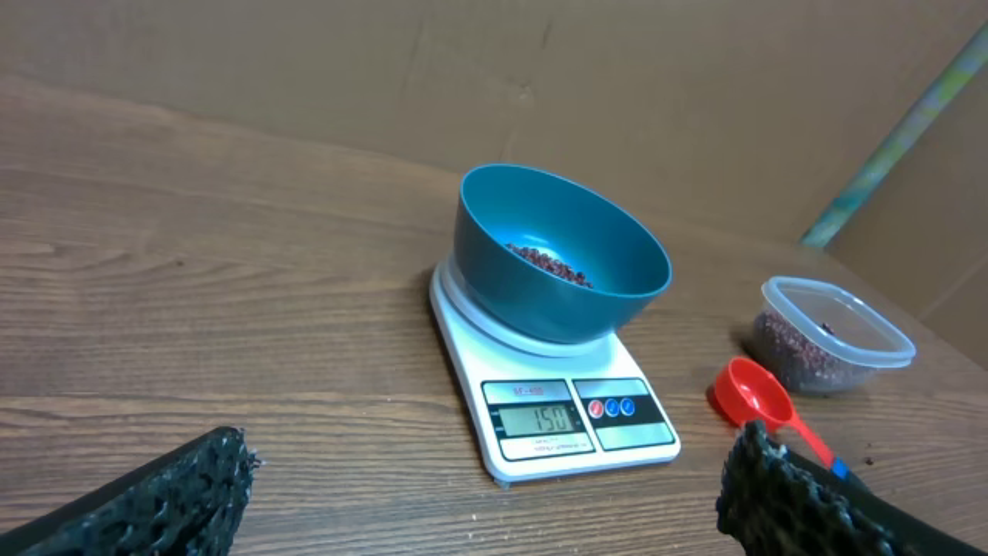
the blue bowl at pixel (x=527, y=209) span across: 14 cm
